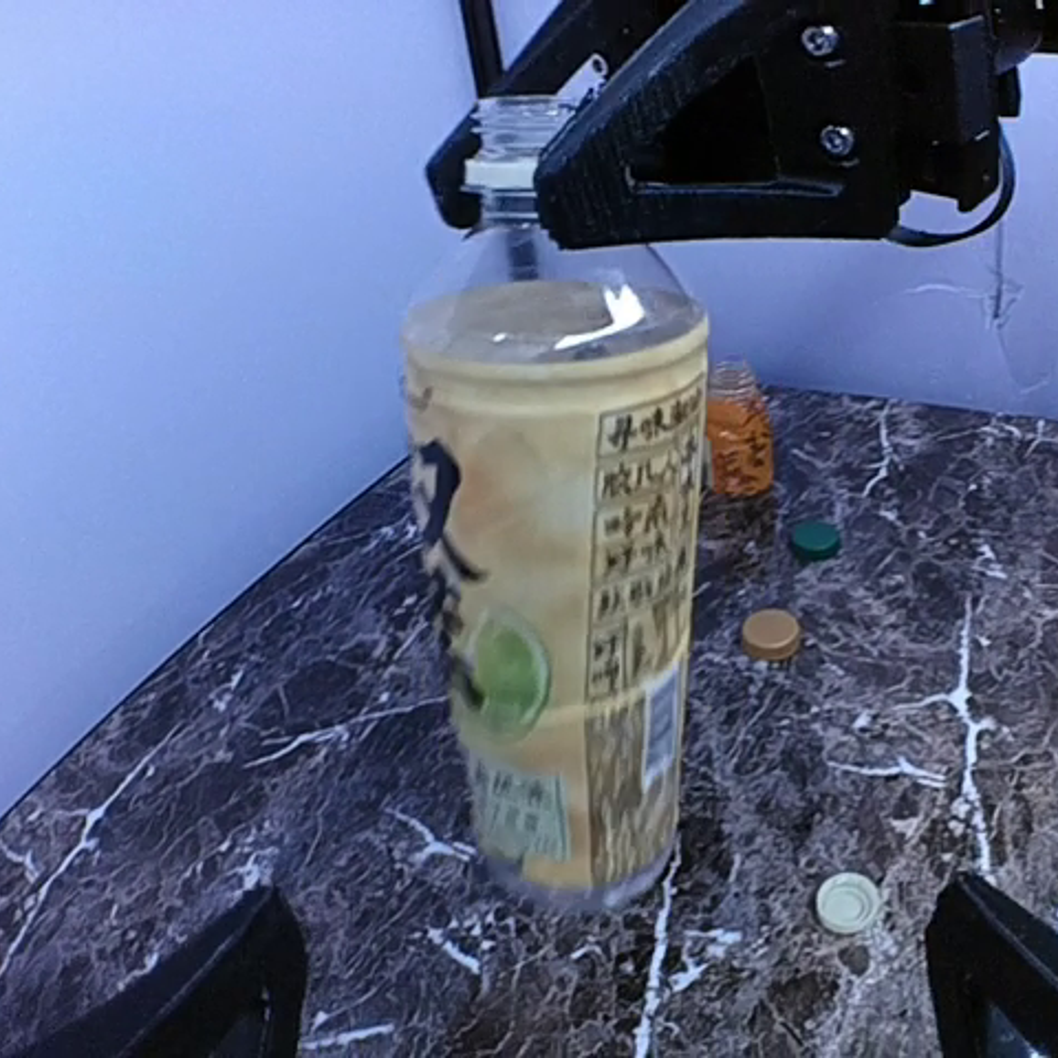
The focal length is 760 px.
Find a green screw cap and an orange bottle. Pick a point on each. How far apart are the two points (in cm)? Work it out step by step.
Green screw cap: at (812, 538), depth ≈ 57.9 cm
Orange bottle: at (739, 419), depth ≈ 61.4 cm
Difference in the image plane ≈ 11.1 cm
Depth difference = 61.4 - 57.9 = 3.5 cm
Total distance = √(difference in the image plane² + depth difference²) = √(11.1² + 3.5²) = 11.6 cm
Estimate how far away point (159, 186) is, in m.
0.53
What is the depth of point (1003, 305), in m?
0.73
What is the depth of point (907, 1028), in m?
0.28
